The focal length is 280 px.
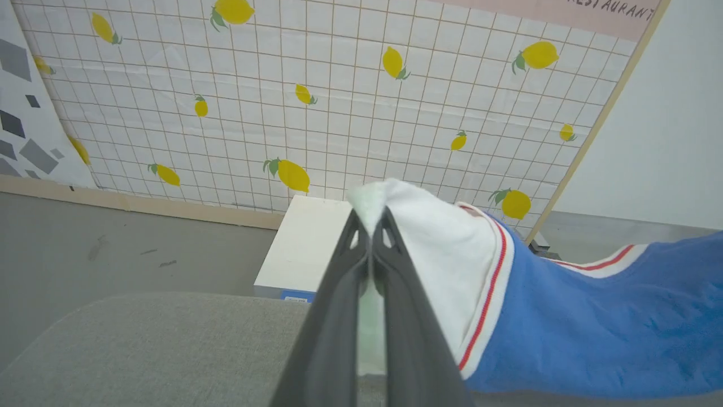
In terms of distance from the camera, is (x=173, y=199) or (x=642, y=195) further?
(x=642, y=195)

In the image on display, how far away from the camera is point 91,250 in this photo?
2.273 ft

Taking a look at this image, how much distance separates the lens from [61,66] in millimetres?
565

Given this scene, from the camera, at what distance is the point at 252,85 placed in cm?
57.9

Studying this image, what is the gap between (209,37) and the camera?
0.53 metres

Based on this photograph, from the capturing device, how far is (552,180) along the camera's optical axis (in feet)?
2.23

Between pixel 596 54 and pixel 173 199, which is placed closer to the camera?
pixel 596 54

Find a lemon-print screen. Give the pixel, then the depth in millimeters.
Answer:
(339, 113), 607 millimeters

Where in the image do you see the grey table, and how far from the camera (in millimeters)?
(142, 350), 209 millimeters

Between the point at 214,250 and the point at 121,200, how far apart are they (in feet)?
1.10

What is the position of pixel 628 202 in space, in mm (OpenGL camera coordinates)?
(940, -34, -937)

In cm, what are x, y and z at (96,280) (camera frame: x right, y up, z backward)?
(-63.1, -21.0, -62.6)

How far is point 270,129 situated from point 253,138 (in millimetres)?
51

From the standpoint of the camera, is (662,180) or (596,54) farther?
(662,180)

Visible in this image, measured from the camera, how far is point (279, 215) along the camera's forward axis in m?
0.78

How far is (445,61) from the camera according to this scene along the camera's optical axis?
540mm

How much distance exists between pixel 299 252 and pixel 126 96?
0.53 meters

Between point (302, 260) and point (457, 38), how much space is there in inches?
20.85

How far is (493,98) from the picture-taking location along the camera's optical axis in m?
0.57
